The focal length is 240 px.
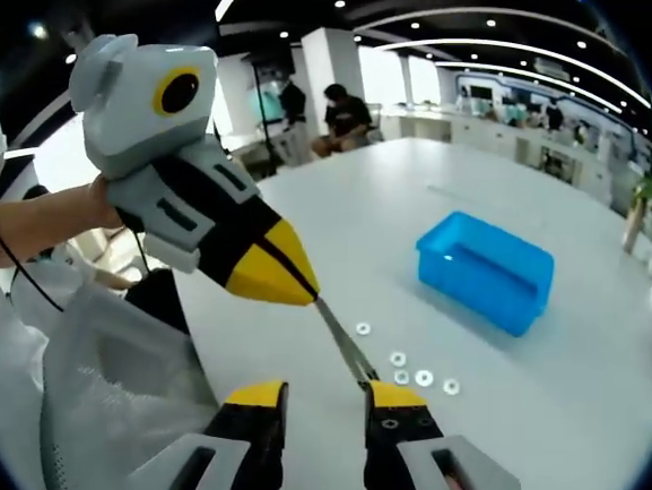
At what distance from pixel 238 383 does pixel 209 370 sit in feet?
0.14

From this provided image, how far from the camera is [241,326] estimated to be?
0.26 metres

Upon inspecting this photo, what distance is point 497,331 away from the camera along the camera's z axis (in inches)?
7.93

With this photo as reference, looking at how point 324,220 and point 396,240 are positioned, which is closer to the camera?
point 396,240

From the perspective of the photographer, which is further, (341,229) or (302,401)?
(341,229)

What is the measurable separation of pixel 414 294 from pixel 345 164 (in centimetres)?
58.3

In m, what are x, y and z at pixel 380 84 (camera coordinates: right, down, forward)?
(1.098, -3.319, 4.021)

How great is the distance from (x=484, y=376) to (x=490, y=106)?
5324 millimetres

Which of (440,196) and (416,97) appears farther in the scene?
(416,97)

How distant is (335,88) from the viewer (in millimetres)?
1937

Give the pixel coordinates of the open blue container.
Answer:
(486, 269)

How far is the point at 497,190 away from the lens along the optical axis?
1.603 ft

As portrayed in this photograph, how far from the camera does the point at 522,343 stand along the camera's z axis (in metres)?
0.18

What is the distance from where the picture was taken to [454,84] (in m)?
3.93

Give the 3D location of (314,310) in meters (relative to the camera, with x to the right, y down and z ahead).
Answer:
(-0.013, 0.076, 0.271)

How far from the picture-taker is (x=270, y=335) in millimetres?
249

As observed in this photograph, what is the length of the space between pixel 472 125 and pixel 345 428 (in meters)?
2.76

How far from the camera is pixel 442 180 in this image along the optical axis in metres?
0.56
